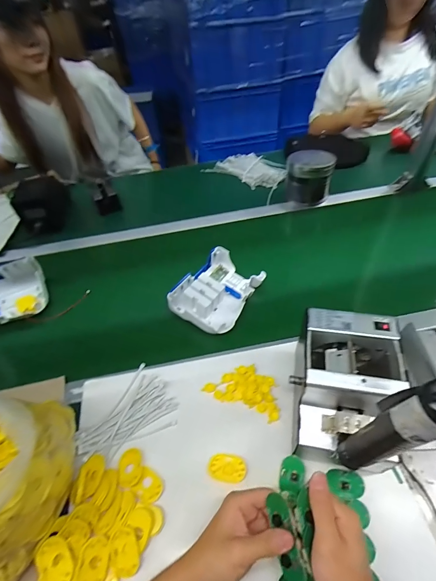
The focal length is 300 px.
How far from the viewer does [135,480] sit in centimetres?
43.8

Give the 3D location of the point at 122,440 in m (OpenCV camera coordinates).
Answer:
(-0.153, 0.240, 0.480)

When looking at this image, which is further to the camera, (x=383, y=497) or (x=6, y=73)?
(x=6, y=73)

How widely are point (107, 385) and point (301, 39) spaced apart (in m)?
1.99

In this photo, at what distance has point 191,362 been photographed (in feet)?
1.83

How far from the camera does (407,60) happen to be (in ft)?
3.47

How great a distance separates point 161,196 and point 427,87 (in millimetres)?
1064

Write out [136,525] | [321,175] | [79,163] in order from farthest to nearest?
[79,163] > [321,175] > [136,525]

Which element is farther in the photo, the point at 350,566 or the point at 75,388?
the point at 75,388

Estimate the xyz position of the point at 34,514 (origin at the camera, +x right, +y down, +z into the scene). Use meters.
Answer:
(-0.209, 0.256, 0.343)

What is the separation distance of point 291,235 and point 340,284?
0.961 ft

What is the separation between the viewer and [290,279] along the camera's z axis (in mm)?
1046

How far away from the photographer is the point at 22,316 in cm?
63.9

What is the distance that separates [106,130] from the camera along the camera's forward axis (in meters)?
1.14

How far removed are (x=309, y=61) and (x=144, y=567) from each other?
2.20 meters

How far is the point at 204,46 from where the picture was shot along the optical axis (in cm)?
159.3

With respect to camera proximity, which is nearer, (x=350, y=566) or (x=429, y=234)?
(x=350, y=566)

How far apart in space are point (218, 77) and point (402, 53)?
0.98 m

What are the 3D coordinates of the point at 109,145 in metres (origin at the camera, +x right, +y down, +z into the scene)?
(-0.418, -0.560, 1.157)

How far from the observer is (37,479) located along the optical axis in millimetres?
342

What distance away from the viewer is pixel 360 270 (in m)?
1.11

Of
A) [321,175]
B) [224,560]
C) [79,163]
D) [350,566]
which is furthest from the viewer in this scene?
[79,163]

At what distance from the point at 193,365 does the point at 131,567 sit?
0.924 ft
